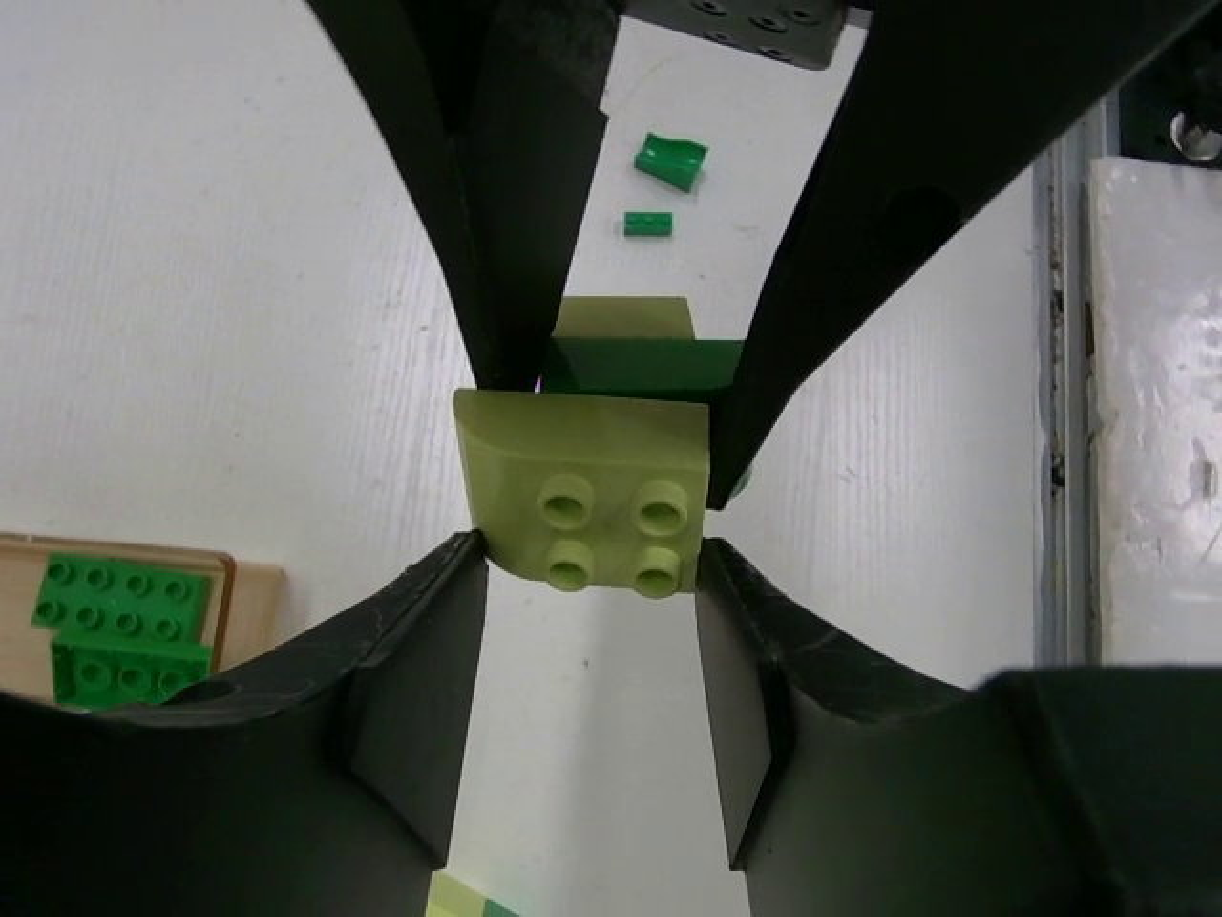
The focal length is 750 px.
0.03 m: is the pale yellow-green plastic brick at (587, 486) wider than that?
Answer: yes
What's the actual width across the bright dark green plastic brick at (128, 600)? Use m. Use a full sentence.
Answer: To fit around the bright dark green plastic brick at (128, 600), the fingers should spread 0.031 m.
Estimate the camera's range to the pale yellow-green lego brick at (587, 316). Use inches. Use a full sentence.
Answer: In this image, the depth of the pale yellow-green lego brick at (587, 316) is roughly 6.7 in.
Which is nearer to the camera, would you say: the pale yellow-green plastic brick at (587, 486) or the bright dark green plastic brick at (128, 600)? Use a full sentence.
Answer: Between the pale yellow-green plastic brick at (587, 486) and the bright dark green plastic brick at (128, 600), the one that comes first in depth is the pale yellow-green plastic brick.
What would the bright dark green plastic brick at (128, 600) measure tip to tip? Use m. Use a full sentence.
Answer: The estimated length of the bright dark green plastic brick at (128, 600) is 0.067 m.
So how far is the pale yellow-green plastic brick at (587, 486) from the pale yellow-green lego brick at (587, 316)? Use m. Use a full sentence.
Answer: The pale yellow-green plastic brick at (587, 486) and the pale yellow-green lego brick at (587, 316) are 0.056 m apart.
